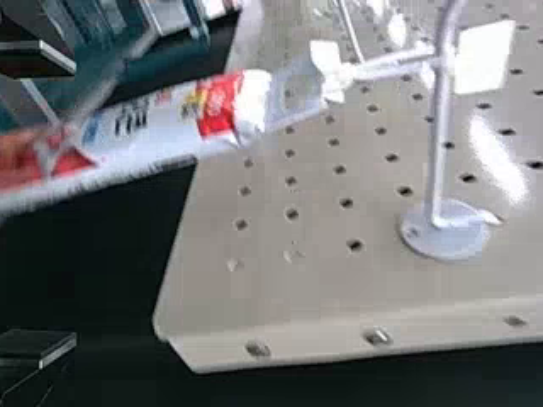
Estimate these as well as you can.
[INFO] viewer distance to the can at (x=45, y=147): can not visible
